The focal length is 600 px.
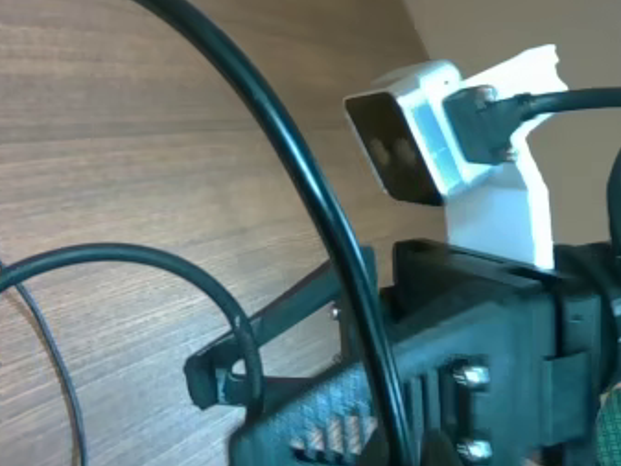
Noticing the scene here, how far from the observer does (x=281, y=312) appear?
0.699ft

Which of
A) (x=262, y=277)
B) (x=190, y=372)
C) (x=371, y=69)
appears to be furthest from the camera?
(x=371, y=69)

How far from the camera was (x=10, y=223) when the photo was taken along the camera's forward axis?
41.9 cm

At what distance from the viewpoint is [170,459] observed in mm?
431

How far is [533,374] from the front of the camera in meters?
0.155

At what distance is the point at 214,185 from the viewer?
0.555 meters

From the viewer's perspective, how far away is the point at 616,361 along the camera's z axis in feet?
0.585

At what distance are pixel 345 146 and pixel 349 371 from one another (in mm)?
588

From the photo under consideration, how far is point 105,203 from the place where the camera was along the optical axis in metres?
0.473

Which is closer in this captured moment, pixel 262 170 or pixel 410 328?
pixel 410 328

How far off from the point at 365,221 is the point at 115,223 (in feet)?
0.997

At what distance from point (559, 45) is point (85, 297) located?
754 mm

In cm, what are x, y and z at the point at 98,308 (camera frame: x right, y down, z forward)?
(-14.2, 5.2, 43.8)

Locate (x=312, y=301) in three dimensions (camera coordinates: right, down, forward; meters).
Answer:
(0.001, 0.024, 0.216)

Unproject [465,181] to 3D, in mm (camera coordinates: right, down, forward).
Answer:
(48, -16, 180)

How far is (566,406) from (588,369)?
0.013 metres

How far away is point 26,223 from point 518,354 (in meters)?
0.365

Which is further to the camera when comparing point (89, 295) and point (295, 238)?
point (295, 238)

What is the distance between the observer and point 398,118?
18.1cm

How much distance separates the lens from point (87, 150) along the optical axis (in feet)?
1.570

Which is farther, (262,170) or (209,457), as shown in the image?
(262,170)

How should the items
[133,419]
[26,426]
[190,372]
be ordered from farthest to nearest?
[133,419], [26,426], [190,372]

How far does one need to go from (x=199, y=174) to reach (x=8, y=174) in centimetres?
15.5
